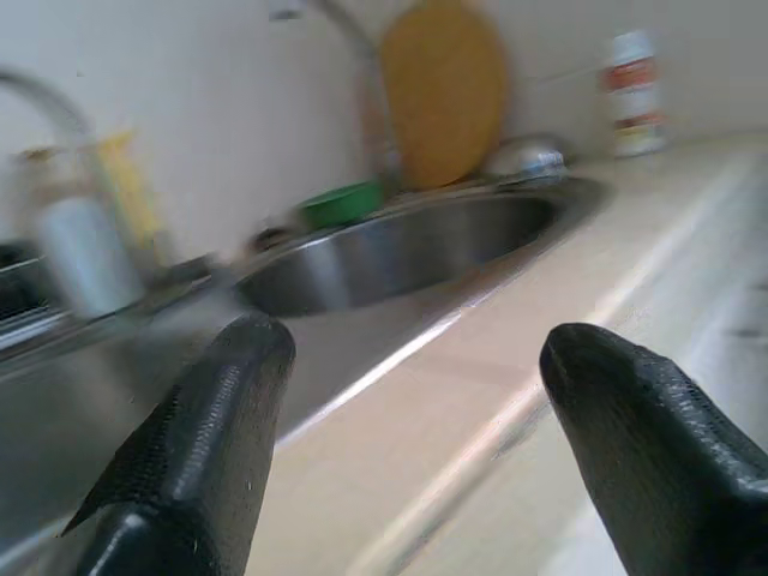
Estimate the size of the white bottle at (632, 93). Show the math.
True span ≈ 13.0 cm
Edge pixels: (625, 33), (640, 152)
Span in the image = √((640 − 625)² + (152 − 33)²) = 120 px
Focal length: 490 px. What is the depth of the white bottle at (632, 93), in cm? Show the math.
Depth = focal length × true span / span in the image = 490 × 13.0 / 120 = 53.1 cm
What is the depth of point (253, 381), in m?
0.08
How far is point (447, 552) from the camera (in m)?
0.16
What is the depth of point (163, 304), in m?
0.51
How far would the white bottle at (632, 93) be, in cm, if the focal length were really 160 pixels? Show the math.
Depth = focal length × true span / span in the image = 160 × 13.0 / 120 = 17.3 cm
